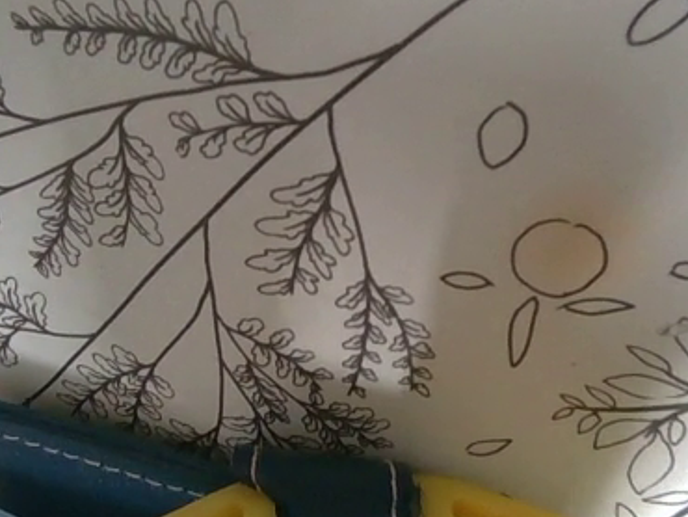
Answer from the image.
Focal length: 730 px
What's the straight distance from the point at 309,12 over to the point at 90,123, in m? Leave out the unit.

0.028

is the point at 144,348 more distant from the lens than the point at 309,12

yep

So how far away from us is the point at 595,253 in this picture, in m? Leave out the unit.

0.069

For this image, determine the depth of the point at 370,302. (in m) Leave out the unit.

0.079

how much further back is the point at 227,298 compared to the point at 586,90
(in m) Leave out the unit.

0.024

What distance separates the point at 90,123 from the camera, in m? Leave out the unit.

0.076

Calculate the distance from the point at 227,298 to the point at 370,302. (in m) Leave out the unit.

0.017

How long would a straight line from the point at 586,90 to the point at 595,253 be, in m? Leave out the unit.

0.016

